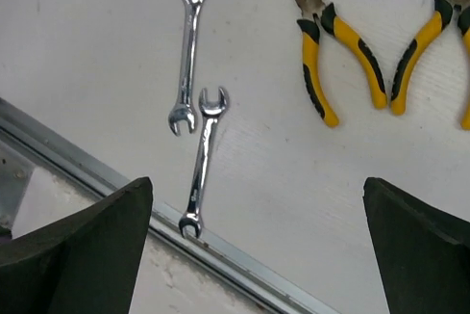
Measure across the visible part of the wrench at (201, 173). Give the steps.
True size ≈ 12.3 cm
Opposite edges: (193, 228), (213, 102)
Size in pixels = √((213 − 193)² + (228 − 102)²) = 128 px
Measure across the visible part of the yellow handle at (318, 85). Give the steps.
True size ≈ 9.0 cm
Opposite edges: (304, 19), (327, 124)
Size in pixels = √((327 − 304)² + (124 − 19)²) = 107 px
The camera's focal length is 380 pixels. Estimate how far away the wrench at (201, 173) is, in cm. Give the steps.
Distance = focal length × true size ÷ size in pixels = 380 × 12.3 ÷ 128 = 36.5 cm
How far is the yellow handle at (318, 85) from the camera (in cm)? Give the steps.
Distance = focal length × true size ÷ size in pixels = 380 × 9.0 ÷ 107 = 32.0 cm
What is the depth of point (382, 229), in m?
0.128
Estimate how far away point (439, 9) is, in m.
0.289
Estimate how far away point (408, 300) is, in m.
0.106
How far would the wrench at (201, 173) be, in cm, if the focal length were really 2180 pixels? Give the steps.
Distance = focal length × true size ÷ size in pixels = 2180 × 12.3 ÷ 128 = 209.5 cm
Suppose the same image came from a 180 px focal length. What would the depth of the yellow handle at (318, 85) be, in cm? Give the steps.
Distance = focal length × true size ÷ size in pixels = 180 × 9.0 ÷ 107 = 15.1 cm
